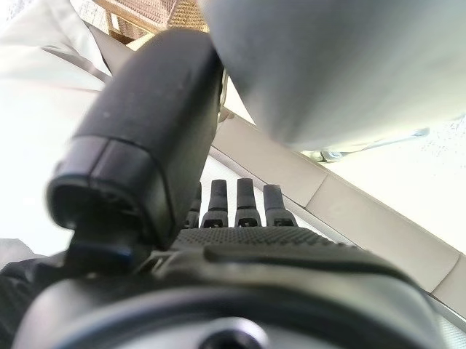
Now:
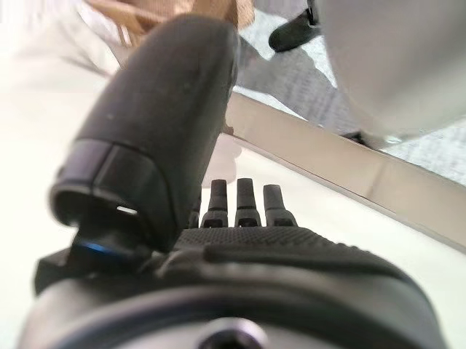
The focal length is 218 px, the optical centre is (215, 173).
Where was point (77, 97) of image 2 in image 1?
[57, 91]
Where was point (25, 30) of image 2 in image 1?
[10, 13]
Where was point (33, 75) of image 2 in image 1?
[15, 65]
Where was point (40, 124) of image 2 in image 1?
[19, 116]
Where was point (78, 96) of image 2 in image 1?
[57, 90]
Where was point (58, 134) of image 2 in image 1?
[36, 128]
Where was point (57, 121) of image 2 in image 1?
[36, 114]
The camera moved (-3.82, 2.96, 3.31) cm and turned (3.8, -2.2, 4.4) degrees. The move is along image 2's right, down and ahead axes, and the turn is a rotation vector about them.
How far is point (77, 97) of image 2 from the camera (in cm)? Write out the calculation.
Match in image 1: (57, 91)
Lens distortion: small
With the camera's turn undone = (57, 91) rotated by (-3.8, 2.2, -4.4) degrees = (67, 120)
Parallax in y = 120 - 97 = 23 px
Pixels from centre = 120 - 173 = -53 px
Depth = (focal length * move down - pixels from centre * move ahead) / parallax = (218 * 2.96 - (-53) * 3.31) / 23 = (645.28 - (-175.43)) / 23 = 820.71 / 23 = 35.7 cm
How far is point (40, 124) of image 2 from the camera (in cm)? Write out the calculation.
Match in image 1: (19, 116)
Lens distortion: small
With the camera's turn undone = (19, 116) rotated by (-3.8, 2.2, -4.4) degrees = (33, 147)
Parallax in y = 147 - 124 = 23 px
Pixels from centre = 147 - 173 = -26 px
Depth = (focal length * move down - pixels from centre * move ahead) / parallax = (218 * 2.96 - (-26) * 3.31) / 23 = (645.28 - (-86.06)) / 23 = 731.34 / 23 = 31.8 cm
